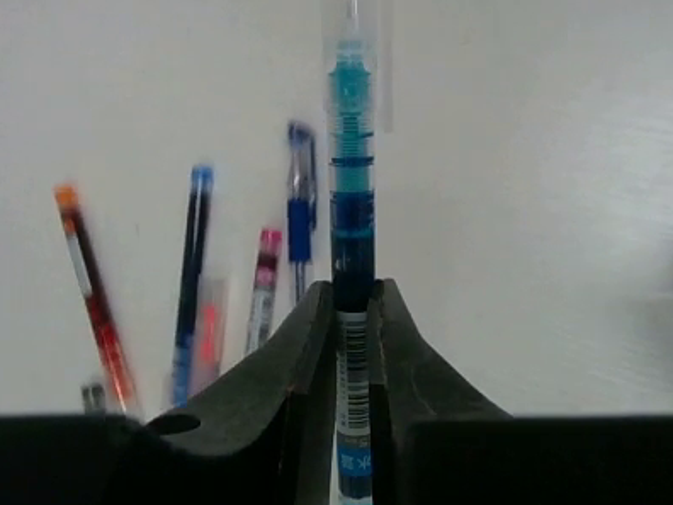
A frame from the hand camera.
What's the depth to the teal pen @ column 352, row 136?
13.4 cm.
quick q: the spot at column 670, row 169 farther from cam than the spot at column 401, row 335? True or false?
True.
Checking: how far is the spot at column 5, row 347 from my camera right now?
34.7 cm.
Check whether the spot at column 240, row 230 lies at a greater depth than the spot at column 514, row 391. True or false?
True.
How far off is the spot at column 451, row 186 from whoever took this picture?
28.3 cm.
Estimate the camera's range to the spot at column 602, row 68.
26.7 cm.
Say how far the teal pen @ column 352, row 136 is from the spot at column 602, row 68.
17.9 cm.
